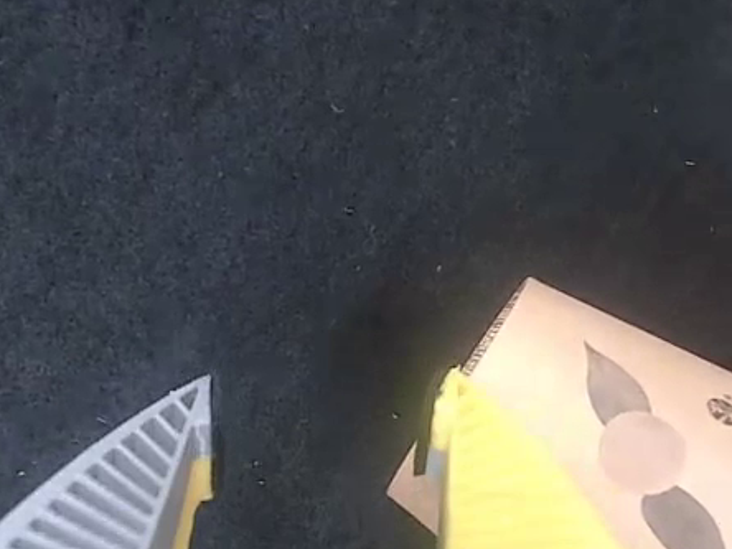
1. What's the camera's distance to pixel x=297, y=15?
A: 0.088 meters
B: 0.165 meters
B
2. If I'm looking through this camera, how far away is pixel x=584, y=22?
A: 0.108 meters
B: 0.175 meters
B
3. In this picture, how far from the camera is pixel x=432, y=361?
A: 0.042 meters
B: 0.020 meters
C: 0.178 meters
D: 0.086 meters
C
4. Find the depth of pixel x=226, y=132.
A: 0.259 meters
B: 0.165 meters
C: 0.406 meters
D: 0.105 meters
B
5. Depth to pixel x=396, y=371, please.
A: 0.054 meters
B: 0.119 meters
C: 0.080 meters
D: 0.177 meters
D
6. What's the distance from my viewpoint to pixel x=546, y=226?
A: 0.116 meters
B: 0.273 meters
C: 0.178 meters
D: 0.419 meters
C
7. Looking at this photo, what's the depth of pixel x=726, y=307?
A: 0.681 meters
B: 0.186 meters
C: 0.356 meters
B
